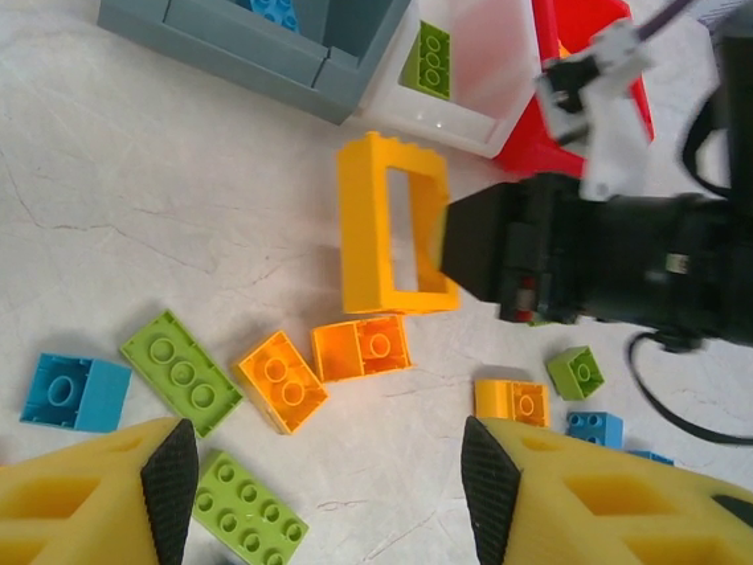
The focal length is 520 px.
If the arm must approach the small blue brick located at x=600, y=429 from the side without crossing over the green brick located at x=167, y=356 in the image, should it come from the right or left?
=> Right.
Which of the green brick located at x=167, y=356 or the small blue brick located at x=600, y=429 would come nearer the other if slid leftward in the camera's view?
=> The small blue brick.
